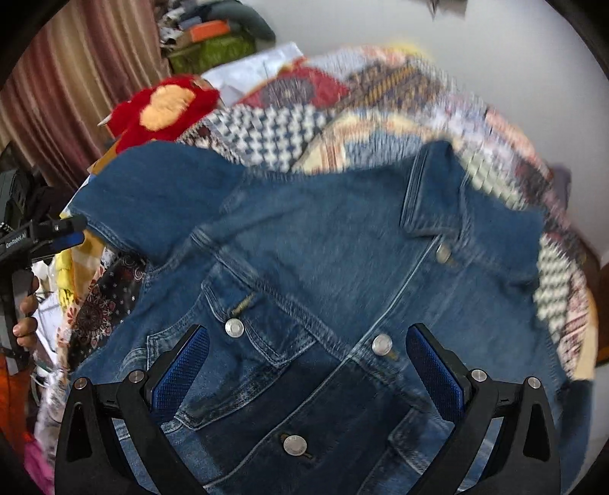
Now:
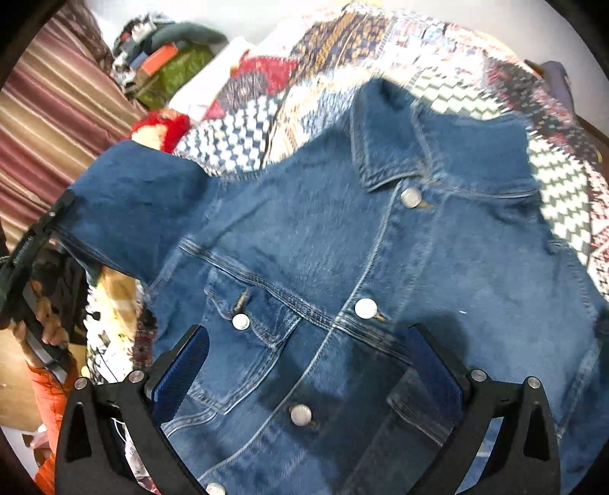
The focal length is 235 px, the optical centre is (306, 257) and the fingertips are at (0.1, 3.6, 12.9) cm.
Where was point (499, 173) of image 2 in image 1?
[513, 254]
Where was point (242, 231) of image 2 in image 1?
[263, 234]
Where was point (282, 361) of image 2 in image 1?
[282, 384]
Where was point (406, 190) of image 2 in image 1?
[441, 246]
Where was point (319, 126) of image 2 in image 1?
[364, 157]
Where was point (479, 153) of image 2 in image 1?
[502, 233]
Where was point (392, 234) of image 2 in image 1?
[419, 281]
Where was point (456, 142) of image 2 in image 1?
[487, 217]
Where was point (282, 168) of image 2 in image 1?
[324, 183]
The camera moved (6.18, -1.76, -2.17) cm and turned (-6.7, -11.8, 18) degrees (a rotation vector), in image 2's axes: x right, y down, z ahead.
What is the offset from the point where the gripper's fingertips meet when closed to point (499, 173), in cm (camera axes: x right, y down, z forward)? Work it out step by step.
Match in image 1: (513, 254)
Lens distortion: too large to triangulate
Estimated depth ≈ 13.8 cm
Right of the camera ≈ 16.4 cm
Down from the camera ≈ -7.2 cm
From the fingertips = (right, down, depth) − fingertips = (16.4, -7.2, 13.8) − (0.1, 3.6, 12.9) = (16.3, -10.8, 0.9) cm
Between the fingers? no
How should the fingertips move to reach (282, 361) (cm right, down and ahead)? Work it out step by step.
Match in image 1: (282, 384)
Lens distortion: large, but it mostly cancels out here
Corrected for the turn = (282, 384) rotated by (6.7, 11.8, -18) degrees = (365, 346)
Disparity in x = 365 − 282 = 83 px
Pixels from centre = 365 − 306 = 59 px
Depth = (focal length × move right − pixels from centre × move ahead) ÷ disparity = (235 × 6.18 − 59 × (-2.17)) ÷ 83 = (1452.3 − (-128.03)) ÷ 83 = 1580.33 ÷ 83 = 19.0 cm
Right of the camera ≈ -2.1 cm
Down from the camera ≈ 9.1 cm
From the fingertips = (right, down, depth) − fingertips = (-2.1, 9.1, 19.0) − (0.1, 3.6, 12.9) = (-2.2, 5.5, 6.1) cm
Between the fingers? no
